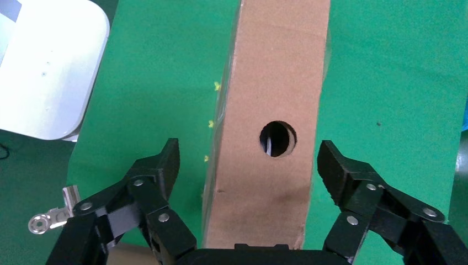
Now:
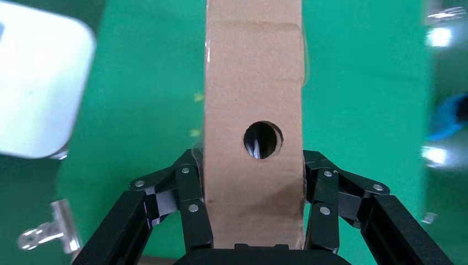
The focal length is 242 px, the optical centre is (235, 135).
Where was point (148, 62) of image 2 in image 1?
[165, 46]
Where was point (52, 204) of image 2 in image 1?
[63, 189]
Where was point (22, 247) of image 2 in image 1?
[33, 231]
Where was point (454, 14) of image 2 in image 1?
out of view
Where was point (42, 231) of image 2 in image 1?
[50, 217]
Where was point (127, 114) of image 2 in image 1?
[141, 101]
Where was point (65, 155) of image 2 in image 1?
[76, 140]
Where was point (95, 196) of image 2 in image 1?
[105, 184]
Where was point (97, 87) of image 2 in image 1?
[111, 71]
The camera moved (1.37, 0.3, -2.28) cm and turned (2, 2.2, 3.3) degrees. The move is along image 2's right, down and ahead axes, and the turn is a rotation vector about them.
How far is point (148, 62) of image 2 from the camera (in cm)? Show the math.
Same point in image 1: (165, 46)
Lens distortion: small
With the camera's turn undone = (165, 46) rotated by (-2, -2.2, -3.3) degrees = (151, 59)
Parallax in x = 151 − 148 = 3 px, too small to triangulate
Depth ≈ 40.9 cm
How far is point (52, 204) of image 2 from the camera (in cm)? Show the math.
Same point in image 1: (63, 189)
Lens distortion: small
With the camera's turn undone = (63, 189) rotated by (-2, -2.2, -3.3) degrees = (51, 210)
Parallax in y = 210 − 204 = 6 px, too small to triangulate
Depth ≈ 37.6 cm
